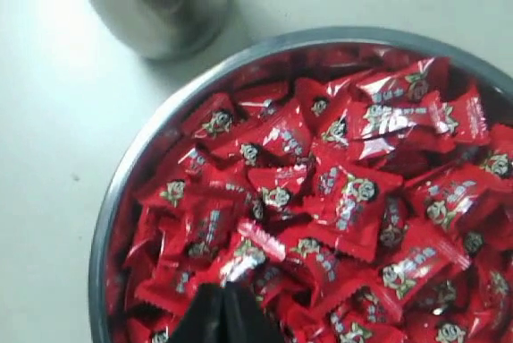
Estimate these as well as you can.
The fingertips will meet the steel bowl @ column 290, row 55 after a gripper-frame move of 3.4 cm to the right, 6.0 cm up and 12.9 cm forward.
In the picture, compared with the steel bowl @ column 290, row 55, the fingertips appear lower.
